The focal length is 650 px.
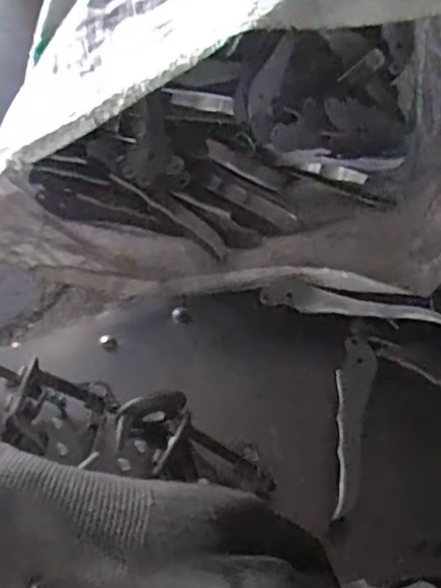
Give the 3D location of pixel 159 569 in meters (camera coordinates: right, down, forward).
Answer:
(-0.022, 0.100, 0.237)

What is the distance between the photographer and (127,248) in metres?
0.487

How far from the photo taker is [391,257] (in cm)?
47.3

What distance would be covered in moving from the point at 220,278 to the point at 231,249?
49 mm

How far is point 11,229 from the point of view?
0.431 meters

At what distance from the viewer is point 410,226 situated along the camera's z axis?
475 millimetres

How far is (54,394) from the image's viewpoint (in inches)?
15.85

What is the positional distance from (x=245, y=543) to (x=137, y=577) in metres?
0.043

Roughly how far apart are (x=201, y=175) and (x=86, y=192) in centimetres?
8.7

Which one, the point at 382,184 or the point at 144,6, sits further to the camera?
the point at 382,184

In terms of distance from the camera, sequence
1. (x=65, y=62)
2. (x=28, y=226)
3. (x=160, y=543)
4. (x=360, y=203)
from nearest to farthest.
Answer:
(x=160, y=543), (x=65, y=62), (x=28, y=226), (x=360, y=203)

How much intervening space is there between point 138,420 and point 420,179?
0.274 meters

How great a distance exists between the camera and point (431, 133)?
0.492m

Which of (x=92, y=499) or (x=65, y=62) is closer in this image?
(x=92, y=499)

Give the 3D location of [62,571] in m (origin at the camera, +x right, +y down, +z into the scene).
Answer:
(-0.058, 0.102, 0.239)

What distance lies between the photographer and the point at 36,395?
0.399m

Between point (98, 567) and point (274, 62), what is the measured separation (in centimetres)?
33.5

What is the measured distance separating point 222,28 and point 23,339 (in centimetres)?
25.2

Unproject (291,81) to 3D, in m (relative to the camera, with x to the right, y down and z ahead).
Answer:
(0.051, -0.156, 0.478)

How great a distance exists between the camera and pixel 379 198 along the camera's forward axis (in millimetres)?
510

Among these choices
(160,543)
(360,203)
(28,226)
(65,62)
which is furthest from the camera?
(360,203)

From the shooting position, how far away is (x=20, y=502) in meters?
0.239

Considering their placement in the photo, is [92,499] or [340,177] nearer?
[92,499]
